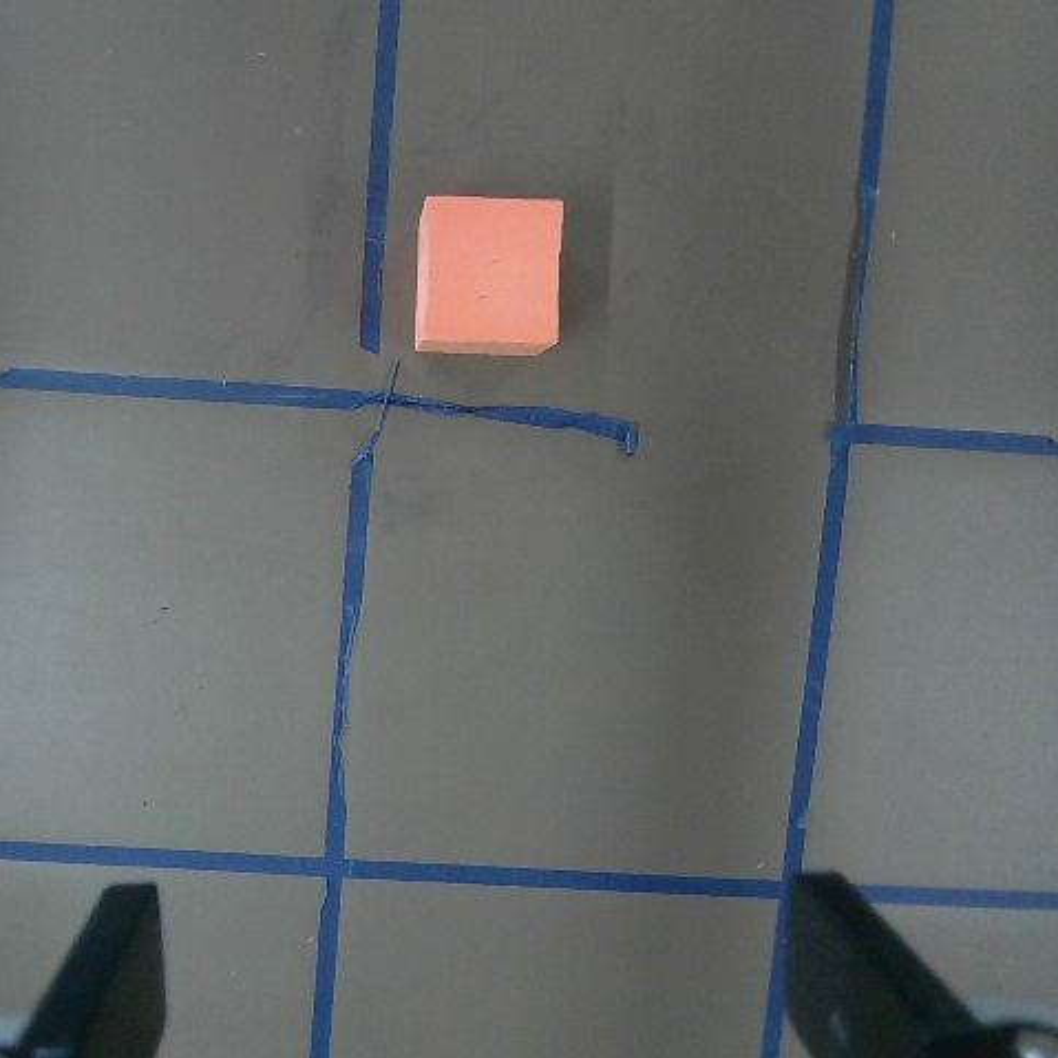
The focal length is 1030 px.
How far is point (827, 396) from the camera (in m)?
0.505
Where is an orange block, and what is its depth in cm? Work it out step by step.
Pixel: (487, 252)
Endpoints: (486, 351), (491, 199)
Size in the image = sqrt((491 - 486)^2 + (351 - 199)^2) = 152 px
Actual size ≈ 6.4 cm
Distance = focal length * actual size / size in the image = 1030 * 6.4 / 152 = 43.4 cm
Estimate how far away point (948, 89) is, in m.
0.491
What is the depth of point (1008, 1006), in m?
0.539
